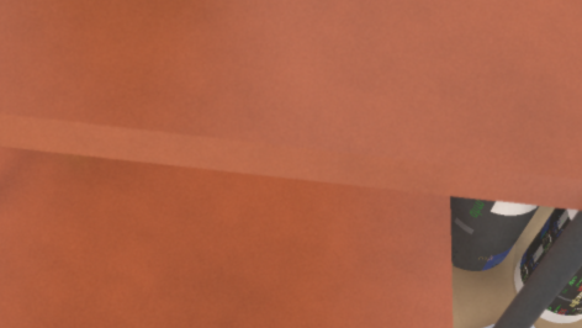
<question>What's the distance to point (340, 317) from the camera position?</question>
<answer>0.390 metres.</answer>
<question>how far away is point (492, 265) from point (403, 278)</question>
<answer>0.397 metres.</answer>
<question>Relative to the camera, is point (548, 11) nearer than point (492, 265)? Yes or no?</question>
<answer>Yes.</answer>
